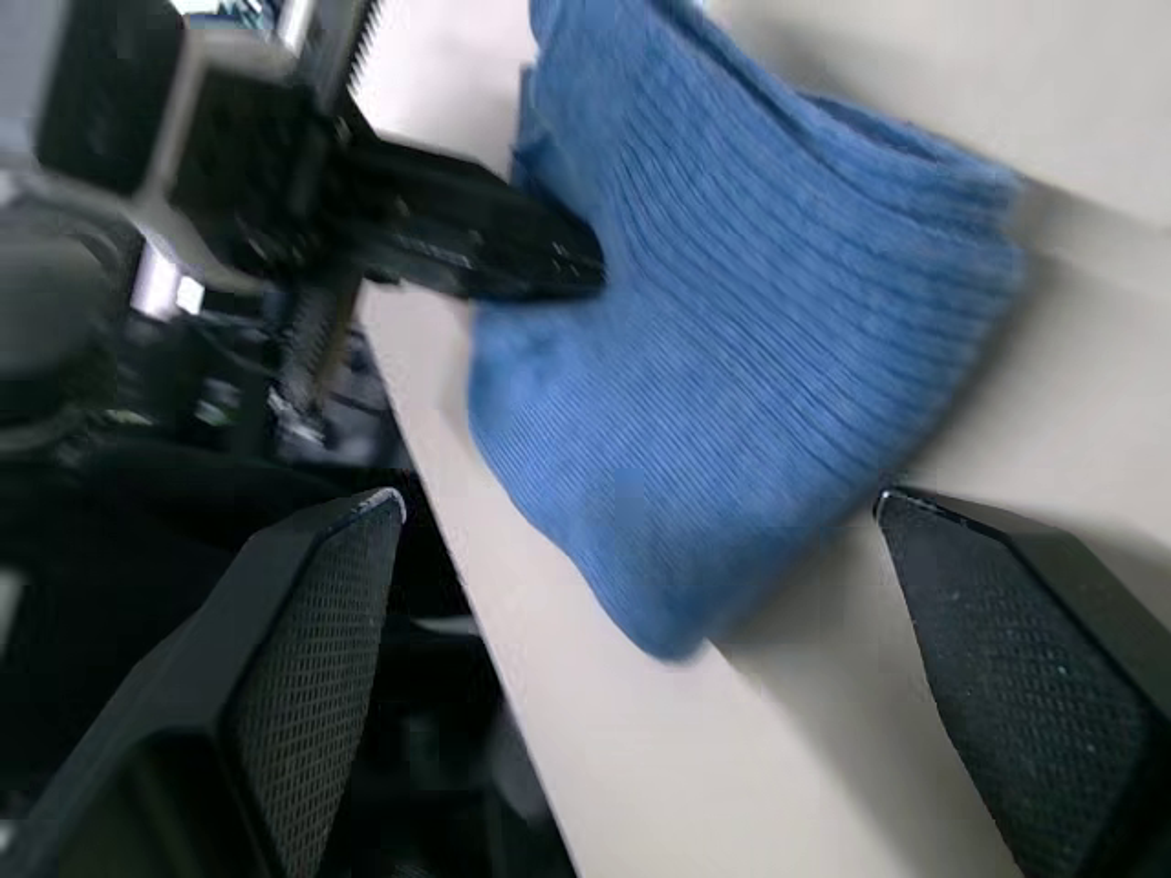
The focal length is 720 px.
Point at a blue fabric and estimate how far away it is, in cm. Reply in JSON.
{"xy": [815, 266], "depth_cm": 9.8}
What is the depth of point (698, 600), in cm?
11.4
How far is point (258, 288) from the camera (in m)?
0.18
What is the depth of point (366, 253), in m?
0.17
